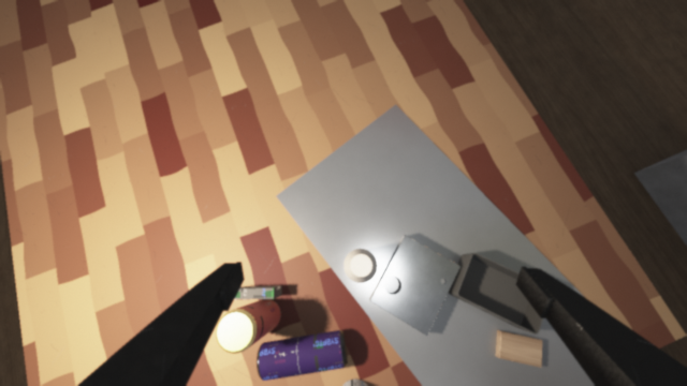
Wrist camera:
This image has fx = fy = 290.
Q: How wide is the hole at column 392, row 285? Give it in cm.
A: 3
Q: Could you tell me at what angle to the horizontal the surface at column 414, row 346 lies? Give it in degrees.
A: 0
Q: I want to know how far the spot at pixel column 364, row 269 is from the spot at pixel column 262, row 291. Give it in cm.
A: 18
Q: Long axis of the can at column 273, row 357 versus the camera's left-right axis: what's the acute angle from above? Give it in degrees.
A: 9
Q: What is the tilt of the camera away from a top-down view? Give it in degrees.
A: 14
